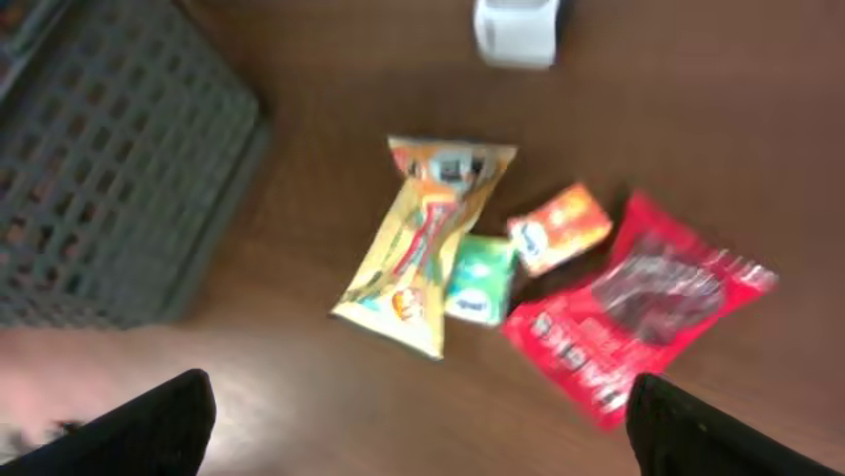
<question>Going left to right through the image, is the yellow snack packet at <391, 302> the first of the yellow snack packet at <391, 302> and the orange packet at <552, 233> you would count?
Options: no | yes</question>
<answer>yes</answer>
<question>If this photo were flipped left-to-right, on which side would the grey basket at <134, 134> appear, right or left?
Options: right | left</question>
<answer>right</answer>
<question>From the camera's view, which side of the yellow snack packet at <391, 302> should you push, left or right, to slide it away from the orange packet at <552, 233>?
Options: left | right</question>
<answer>right</answer>
